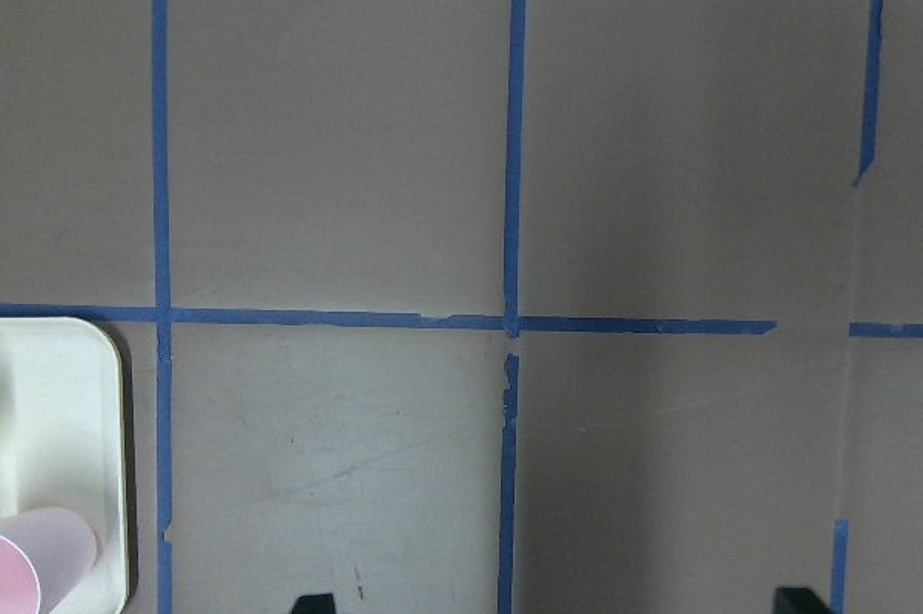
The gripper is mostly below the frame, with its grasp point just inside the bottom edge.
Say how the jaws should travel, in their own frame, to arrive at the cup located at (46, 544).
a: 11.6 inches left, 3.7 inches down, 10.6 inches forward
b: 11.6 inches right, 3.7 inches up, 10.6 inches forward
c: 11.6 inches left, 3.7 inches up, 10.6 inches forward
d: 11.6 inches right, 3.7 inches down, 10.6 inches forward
a
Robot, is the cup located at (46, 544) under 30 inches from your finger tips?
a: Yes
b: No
a
